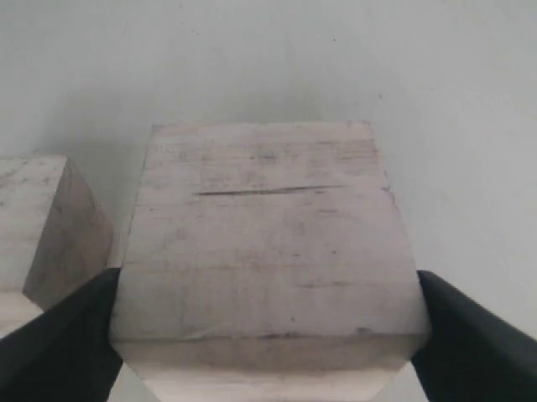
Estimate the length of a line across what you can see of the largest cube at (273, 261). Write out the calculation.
Physical size: about 7.5 cm
Edge pixels: (123, 263), (413, 261)
Size in pixels = sqrt((413 - 123)^2 + (263 - 261)^2) = 290 px
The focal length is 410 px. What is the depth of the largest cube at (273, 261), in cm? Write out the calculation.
Depth = focal length * physical size / size in pixels = 410 * 7.5 / 290 = 10.6 cm
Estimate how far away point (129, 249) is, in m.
0.110
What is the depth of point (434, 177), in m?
0.232
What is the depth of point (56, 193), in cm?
15.3
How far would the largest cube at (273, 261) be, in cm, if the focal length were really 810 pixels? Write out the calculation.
Depth = focal length * physical size / size in pixels = 810 * 7.5 / 290 = 20.9 cm
